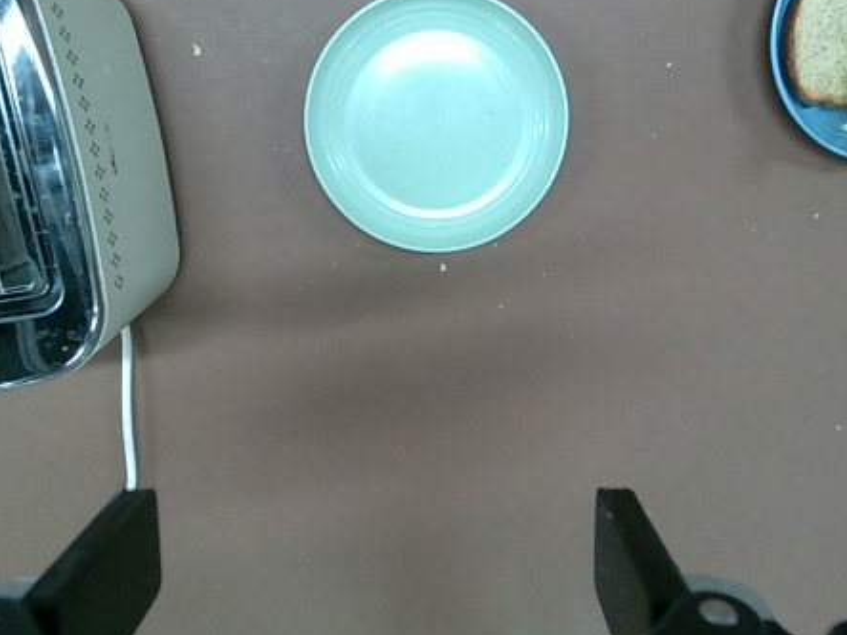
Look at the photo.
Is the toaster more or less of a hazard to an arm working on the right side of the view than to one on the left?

less

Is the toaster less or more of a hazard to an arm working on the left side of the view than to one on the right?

more

